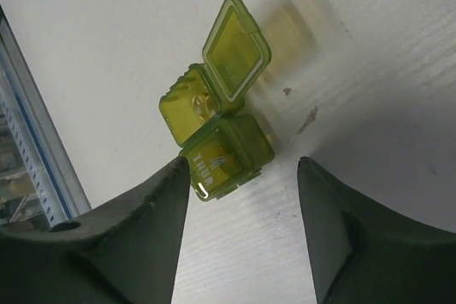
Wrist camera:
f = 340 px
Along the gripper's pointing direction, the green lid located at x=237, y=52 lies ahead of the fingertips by 0.8 in.
